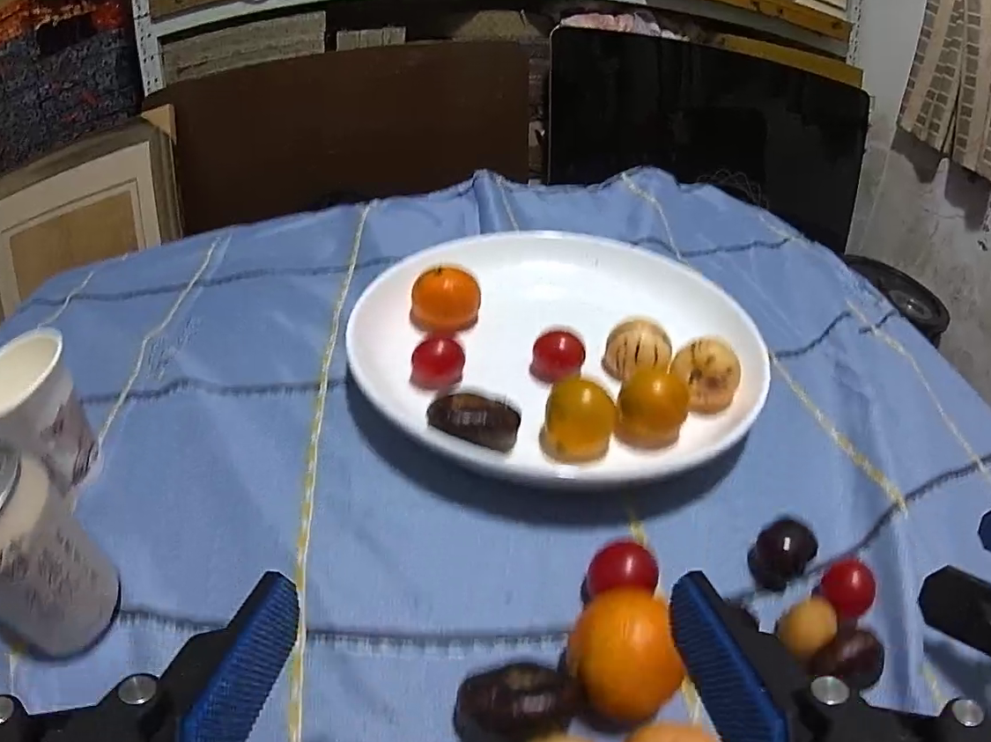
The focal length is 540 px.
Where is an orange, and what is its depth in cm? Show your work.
Position in the image: (444, 293)
Opposite edges: (411, 299), (480, 299)
Size in pixels = 480 − 411 = 69 px
Actual size ≈ 4.4 cm
Distance from the camera = focal length × actual size ÷ size in pixels = 540 × 4.4 ÷ 69 = 34.4 cm
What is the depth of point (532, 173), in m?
1.21
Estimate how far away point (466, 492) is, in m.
0.27
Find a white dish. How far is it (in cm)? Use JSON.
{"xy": [542, 281], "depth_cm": 39.6}
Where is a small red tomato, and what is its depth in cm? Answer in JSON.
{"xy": [439, 361], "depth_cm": 29.8}
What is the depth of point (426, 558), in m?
0.24
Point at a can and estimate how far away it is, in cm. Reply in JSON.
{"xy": [62, 598], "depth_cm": 17.1}
